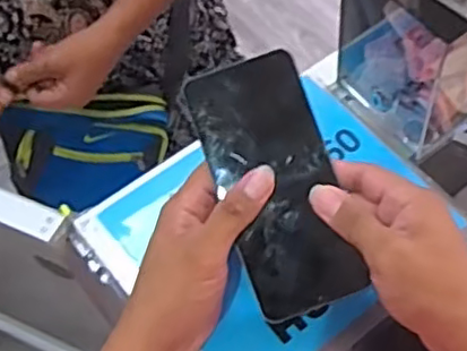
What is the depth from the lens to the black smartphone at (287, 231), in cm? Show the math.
Edges: (232, 64), (321, 307)
Physical size parallel to the image plane ≈ 16.7 cm
Size in pixels = √((321 − 232)² + (307 − 64)²) = 259 px
Focal length ≈ 700 px
Distance = focal length × physical size / size in pixels = 700 × 16.7 / 259 = 45.1 cm
